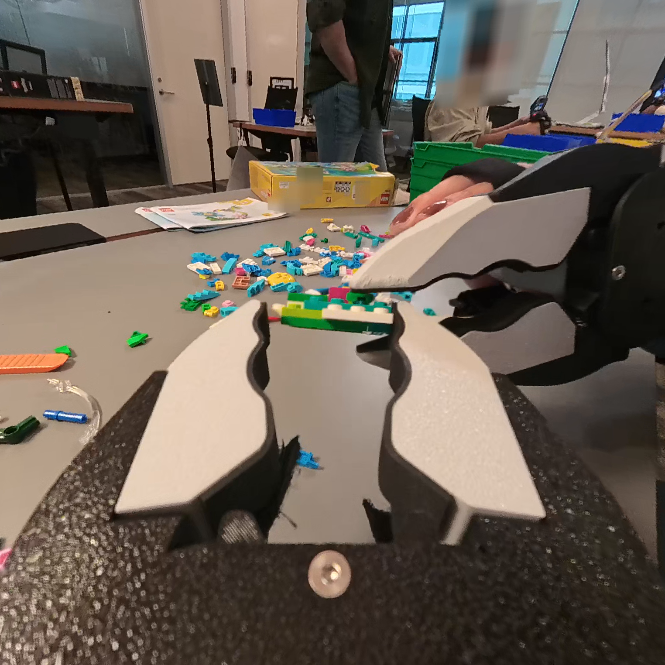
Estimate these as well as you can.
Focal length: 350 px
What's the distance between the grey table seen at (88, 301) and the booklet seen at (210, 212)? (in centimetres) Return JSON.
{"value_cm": 32.3}
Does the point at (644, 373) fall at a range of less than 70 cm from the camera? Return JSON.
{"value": true}
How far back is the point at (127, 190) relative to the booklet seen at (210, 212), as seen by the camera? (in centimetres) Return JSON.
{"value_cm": 305.7}
